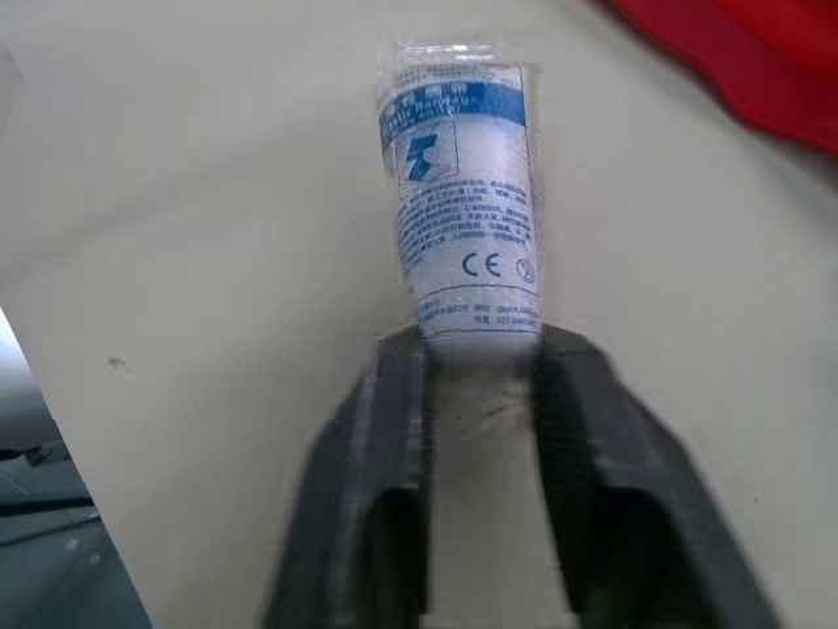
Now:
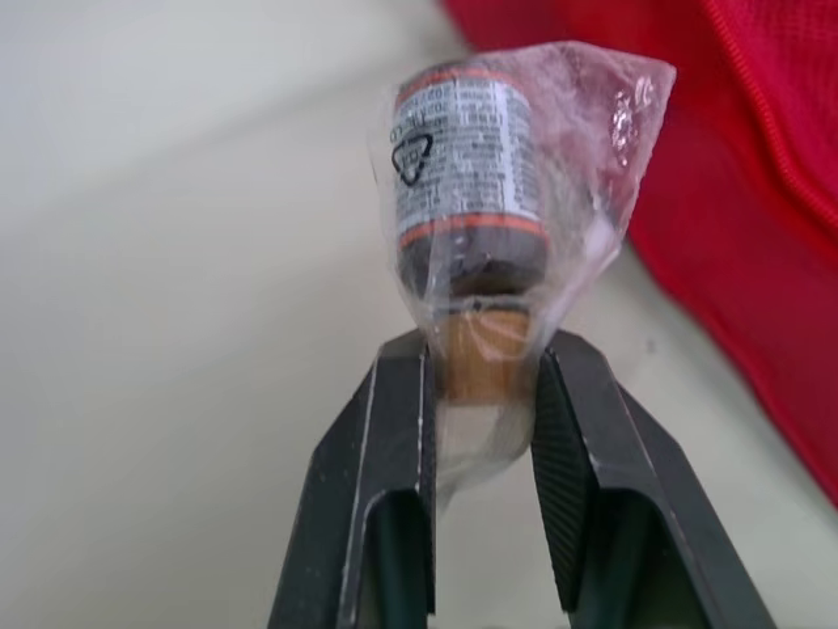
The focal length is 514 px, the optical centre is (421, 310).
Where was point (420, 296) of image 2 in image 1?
moved
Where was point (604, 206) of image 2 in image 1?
moved
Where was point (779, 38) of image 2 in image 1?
out of view
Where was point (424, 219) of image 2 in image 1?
moved
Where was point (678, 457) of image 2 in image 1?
on the gripper
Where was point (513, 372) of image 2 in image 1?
moved
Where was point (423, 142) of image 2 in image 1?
moved
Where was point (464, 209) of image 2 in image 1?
moved
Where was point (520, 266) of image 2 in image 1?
moved
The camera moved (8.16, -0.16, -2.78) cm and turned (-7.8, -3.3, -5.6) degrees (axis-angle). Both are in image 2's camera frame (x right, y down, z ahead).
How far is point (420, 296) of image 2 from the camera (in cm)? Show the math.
In image 1: it moved, so can't triangulate
Depth by eye ~ 8.2 cm
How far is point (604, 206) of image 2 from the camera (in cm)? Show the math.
In image 1: it moved, so can't triangulate
Depth by eye ~ 8.9 cm
